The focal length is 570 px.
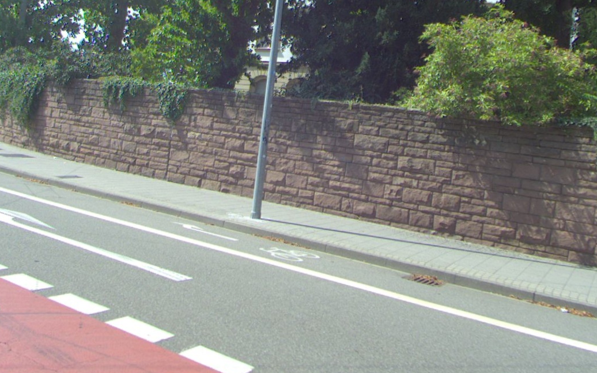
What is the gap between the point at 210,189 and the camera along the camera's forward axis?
45.3 feet

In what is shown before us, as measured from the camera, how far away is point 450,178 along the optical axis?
11.1m

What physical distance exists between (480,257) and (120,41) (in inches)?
1025

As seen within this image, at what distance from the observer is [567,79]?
11033mm

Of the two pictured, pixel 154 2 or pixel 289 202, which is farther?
pixel 154 2

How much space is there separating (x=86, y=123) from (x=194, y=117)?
14.1 ft

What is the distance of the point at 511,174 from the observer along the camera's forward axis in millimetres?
10659

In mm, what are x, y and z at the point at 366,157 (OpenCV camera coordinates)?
(1410, -597, 11973)

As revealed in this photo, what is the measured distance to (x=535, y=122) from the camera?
1039 cm

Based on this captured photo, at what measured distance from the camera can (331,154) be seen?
40.7 feet

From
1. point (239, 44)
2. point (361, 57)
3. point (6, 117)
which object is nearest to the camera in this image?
point (361, 57)

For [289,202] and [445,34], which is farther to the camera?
[289,202]

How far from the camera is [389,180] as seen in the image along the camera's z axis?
38.5ft

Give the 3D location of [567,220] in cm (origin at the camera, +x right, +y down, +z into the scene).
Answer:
(465, 55, 1026)

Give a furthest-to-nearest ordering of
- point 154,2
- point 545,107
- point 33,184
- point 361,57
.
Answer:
point 154,2 → point 361,57 → point 33,184 → point 545,107

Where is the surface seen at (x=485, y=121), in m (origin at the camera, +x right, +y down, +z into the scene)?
(3.40, -1.16, 10.54)

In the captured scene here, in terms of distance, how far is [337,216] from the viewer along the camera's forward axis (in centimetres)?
1199

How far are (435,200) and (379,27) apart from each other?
443cm

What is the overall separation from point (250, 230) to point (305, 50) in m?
6.94

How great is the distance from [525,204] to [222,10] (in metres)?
10.1

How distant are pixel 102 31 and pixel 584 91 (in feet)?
84.8

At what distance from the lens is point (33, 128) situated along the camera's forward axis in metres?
18.1

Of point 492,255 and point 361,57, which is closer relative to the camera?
point 492,255
